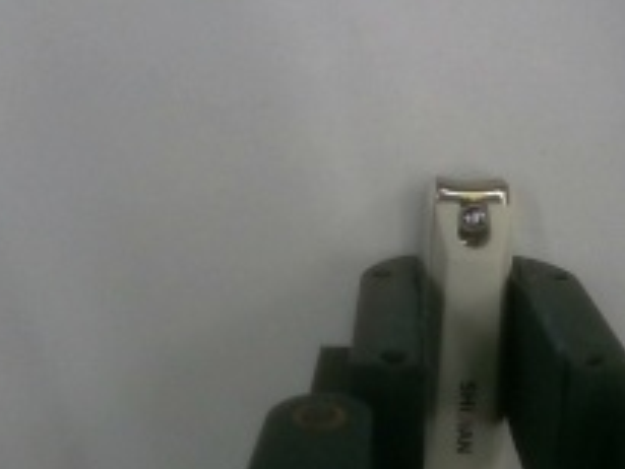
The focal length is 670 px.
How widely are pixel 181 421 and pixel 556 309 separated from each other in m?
0.067

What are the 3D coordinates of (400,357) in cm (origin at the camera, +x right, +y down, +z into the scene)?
(1.0, 1.3, 7.0)

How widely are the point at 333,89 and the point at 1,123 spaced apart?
2.07 inches

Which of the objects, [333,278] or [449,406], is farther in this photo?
[333,278]

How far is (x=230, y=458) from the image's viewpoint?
113 mm

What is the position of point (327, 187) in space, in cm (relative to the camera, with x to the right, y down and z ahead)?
(0.3, -0.8, 10.9)

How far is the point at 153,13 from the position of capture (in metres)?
0.109

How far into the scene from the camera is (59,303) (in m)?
0.113

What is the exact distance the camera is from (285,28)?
10.8cm

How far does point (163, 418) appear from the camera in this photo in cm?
11.3

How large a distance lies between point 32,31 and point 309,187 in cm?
4.9

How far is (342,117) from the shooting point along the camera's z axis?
0.108m

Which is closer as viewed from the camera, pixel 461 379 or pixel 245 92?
pixel 461 379

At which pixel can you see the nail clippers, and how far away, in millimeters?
[467,403], 86 millimeters

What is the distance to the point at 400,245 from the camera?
10.8 centimetres

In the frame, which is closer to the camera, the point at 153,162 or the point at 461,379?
the point at 461,379

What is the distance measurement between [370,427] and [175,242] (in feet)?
0.191

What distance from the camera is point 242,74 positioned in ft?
0.357
